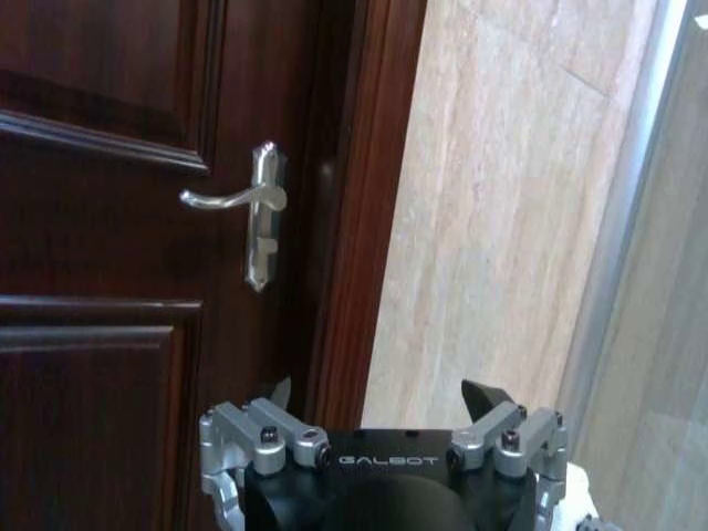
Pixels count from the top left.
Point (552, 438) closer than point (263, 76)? yes
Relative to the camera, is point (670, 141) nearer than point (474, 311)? no
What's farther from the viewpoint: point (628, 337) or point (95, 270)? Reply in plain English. Farther: point (628, 337)
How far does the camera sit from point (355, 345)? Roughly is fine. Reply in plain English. I'd say 0.45 metres.
